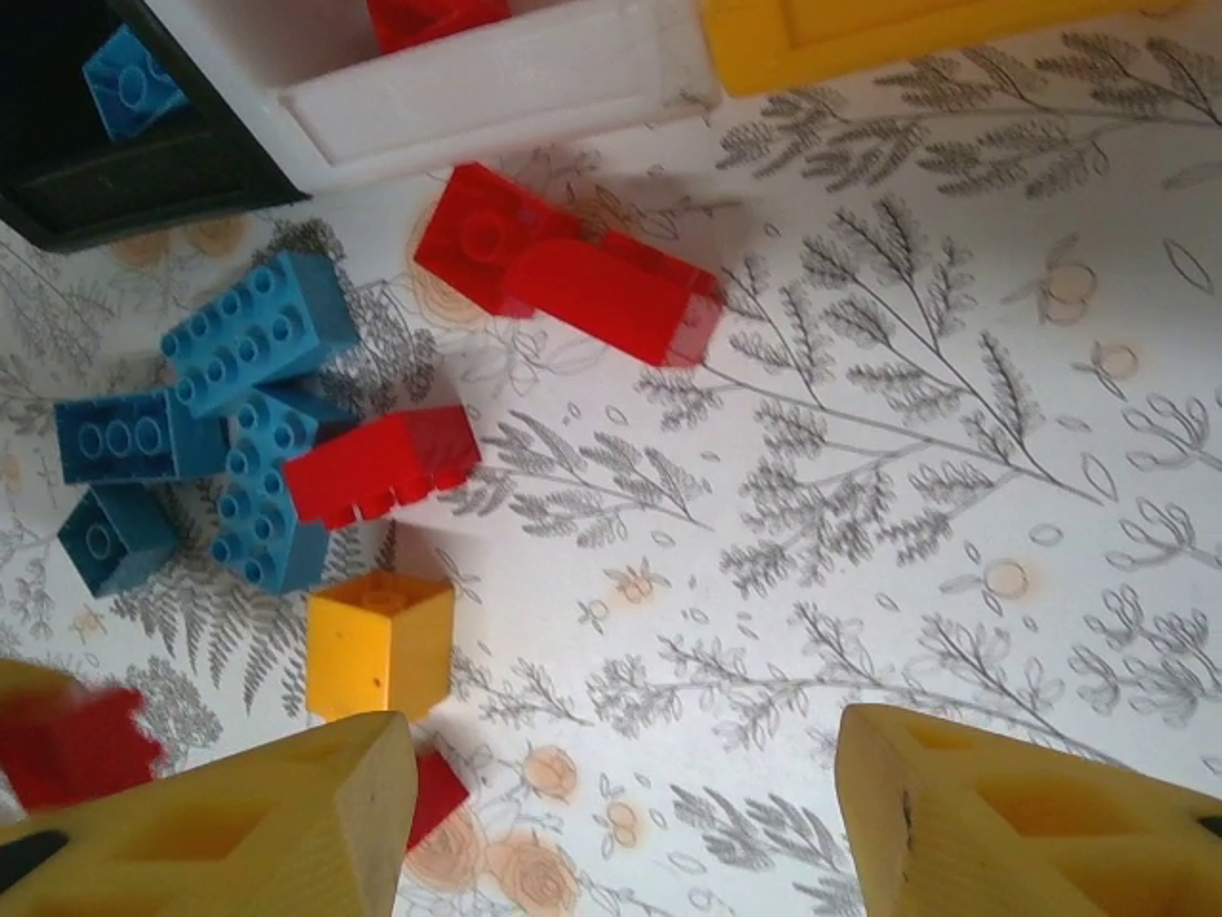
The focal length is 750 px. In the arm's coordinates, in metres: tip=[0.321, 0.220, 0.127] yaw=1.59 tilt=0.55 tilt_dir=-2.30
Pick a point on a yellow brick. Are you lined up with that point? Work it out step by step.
Yellow brick: at (380, 642)
Going straight down, the gripper lands at: (796, 561)
Offset right in the picture ≈ -0.112 m
Offset up in the picture ≈ -0.026 m
Picture right, in the arm's axes = (cos(yaw), sin(yaw)) = (cos(1.59), sin(1.59)) = (-0.019, 1.000)
Picture up, in the arm's axes = (-sin(yaw), cos(yaw)) = (-1.000, -0.019)
Move = offset right × picture right + offset up × picture up = -0.112 × (-0.019, 1.000) + (-0.026) × (-1.000, -0.019) = (0.028, -0.112) m
New position = tip + move = (0.321, 0.220) + (0.028, -0.112) = (0.349, 0.108) m
Length of the move = √(0.028² + (-0.112)²) = 0.115 m
Lined up (within 0.02 m)? 0.115 ≥ 0.02, so no
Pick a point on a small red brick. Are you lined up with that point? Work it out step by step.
Small red brick: at (436, 788)
Going straight down, the gripper lands at: (796, 561)
Offset right in the picture ≈ -0.115 m
Offset up in the picture ≈ -0.083 m
Picture right, in the arm's axes = (cos(yaw), sin(yaw)) = (cos(1.59), sin(1.59)) = (-0.019, 1.000)
Picture up, in the arm's axes = (-sin(yaw), cos(yaw)) = (-1.000, -0.019)
Move = offset right × picture right + offset up × picture up = -0.115 × (-0.019, 1.000) + (-0.083) × (-1.000, -0.019) = (0.085, -0.113) m
New position = tip + move = (0.321, 0.220) + (0.085, -0.113) = (0.406, 0.107) m
Length of the move = √(0.085² + (-0.113)²) = 0.141 m
Lined up (within 0.02 m)? 0.141 ≥ 0.02, so no
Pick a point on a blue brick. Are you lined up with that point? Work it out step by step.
Blue brick: at (130, 81)
Going straight down, the gripper lands at: (796, 561)
Offset right in the picture ≈ -0.207 m
Offset up in the picture ≈ 0.148 m
Picture right, in the arm's axes = (cos(yaw), sin(yaw)) = (cos(1.59), sin(1.59)) = (-0.019, 1.000)
Picture up, in the arm's axes = (-sin(yaw), cos(yaw)) = (-1.000, -0.019)
Move = offset right × picture right + offset up × picture up = -0.207 × (-0.019, 1.000) + 0.148 × (-1.000, -0.019) = (-0.144, -0.210) m
New position = tip + move = (0.321, 0.220) + (-0.144, -0.210) = (0.177, 0.010) m
Length of the move = √((-0.144)² + (-0.210)²) = 0.255 m
Lined up (within 0.02 m)? 0.255 ≥ 0.02, so no
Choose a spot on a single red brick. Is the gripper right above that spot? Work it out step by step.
Single red brick: at (380, 465)
Going straight down, the gripper lands at: (796, 561)
Offset right in the picture ≈ -0.108 m
Offset up in the picture ≈ 0.025 m
Picture right, in the arm's axes = (cos(yaw), sin(yaw)) = (cos(1.59), sin(1.59)) = (-0.019, 1.000)
Picture up, in the arm's axes = (-sin(yaw), cos(yaw)) = (-1.000, -0.019)
Move = offset right × picture right + offset up × picture up = -0.108 × (-0.019, 1.000) + 0.025 × (-1.000, -0.019) = (-0.023, -0.108) m
New position = tip + move = (0.321, 0.220) + (-0.023, -0.108) = (0.298, 0.112) m
Length of the move = √((-0.023)² + (-0.108)²) = 0.110 m
Lined up (within 0.02 m)? 0.110 ≥ 0.02, so no
